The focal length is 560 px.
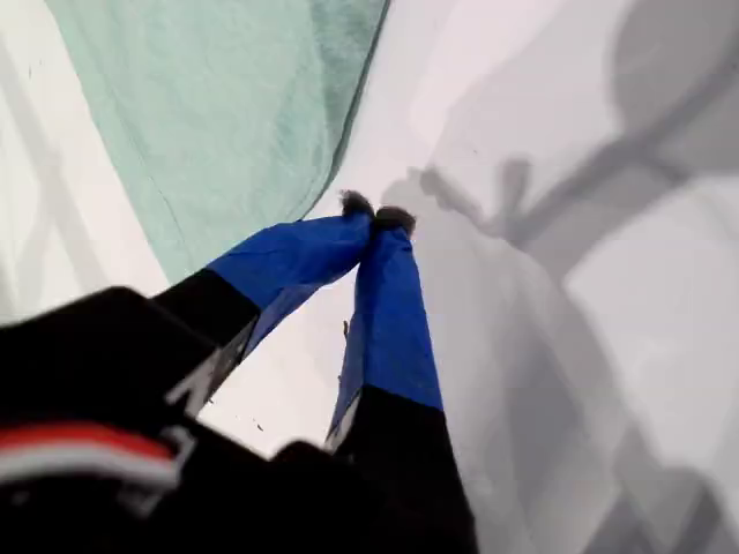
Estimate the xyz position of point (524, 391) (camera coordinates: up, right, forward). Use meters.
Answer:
(-0.033, 0.045, 0.163)

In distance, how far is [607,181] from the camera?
0.131 metres

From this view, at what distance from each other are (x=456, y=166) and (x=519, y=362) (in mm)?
58

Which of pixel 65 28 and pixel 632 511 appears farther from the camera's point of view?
pixel 65 28

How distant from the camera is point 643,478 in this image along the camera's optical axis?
14.7 cm

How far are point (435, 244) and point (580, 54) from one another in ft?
0.205

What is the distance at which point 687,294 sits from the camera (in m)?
0.127

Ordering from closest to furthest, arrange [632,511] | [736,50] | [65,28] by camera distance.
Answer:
[736,50], [632,511], [65,28]

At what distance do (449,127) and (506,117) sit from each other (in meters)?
0.017

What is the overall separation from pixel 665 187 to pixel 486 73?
0.164 feet

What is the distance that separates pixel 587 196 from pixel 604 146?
0.48 inches

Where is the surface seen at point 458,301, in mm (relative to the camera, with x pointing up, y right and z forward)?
(-7, 28, 168)

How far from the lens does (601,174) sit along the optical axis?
5.16 inches

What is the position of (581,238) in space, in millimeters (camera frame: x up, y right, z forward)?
(9, 52, 139)

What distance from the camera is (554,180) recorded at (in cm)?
13.8

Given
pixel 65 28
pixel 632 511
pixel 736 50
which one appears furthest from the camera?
pixel 65 28

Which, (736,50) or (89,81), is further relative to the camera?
(89,81)

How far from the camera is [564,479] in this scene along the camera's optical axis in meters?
0.163

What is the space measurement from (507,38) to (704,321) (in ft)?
0.259

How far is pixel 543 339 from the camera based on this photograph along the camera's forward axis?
154mm

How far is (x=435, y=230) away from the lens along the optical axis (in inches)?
6.51

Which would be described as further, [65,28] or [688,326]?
[65,28]

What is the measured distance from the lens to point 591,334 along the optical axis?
0.474ft
